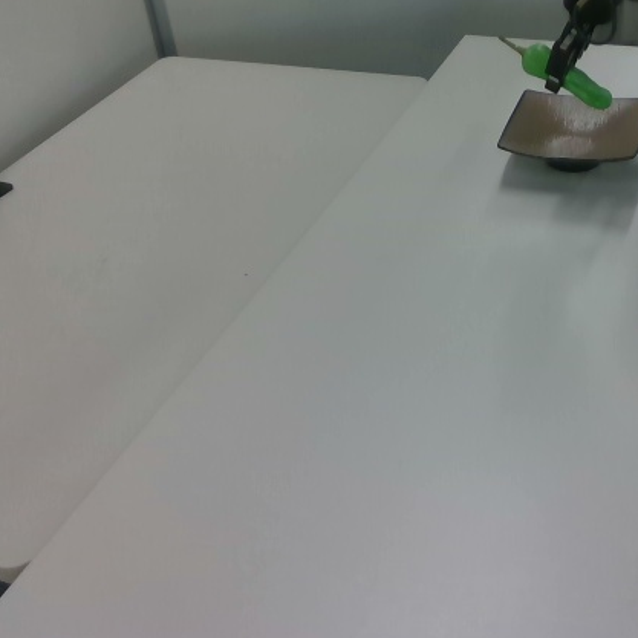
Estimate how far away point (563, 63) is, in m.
1.282
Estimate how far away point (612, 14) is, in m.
1.252
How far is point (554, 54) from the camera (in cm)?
127.6
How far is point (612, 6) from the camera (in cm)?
123.8
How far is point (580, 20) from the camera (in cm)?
125.3
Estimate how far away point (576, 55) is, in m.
1.302
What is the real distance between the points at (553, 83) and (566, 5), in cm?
12.1
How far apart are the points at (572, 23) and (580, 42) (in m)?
0.039
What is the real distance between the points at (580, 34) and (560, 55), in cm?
3.8
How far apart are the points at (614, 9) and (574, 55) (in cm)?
8.5
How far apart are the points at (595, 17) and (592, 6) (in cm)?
1.7
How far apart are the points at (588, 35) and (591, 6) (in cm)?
5.4
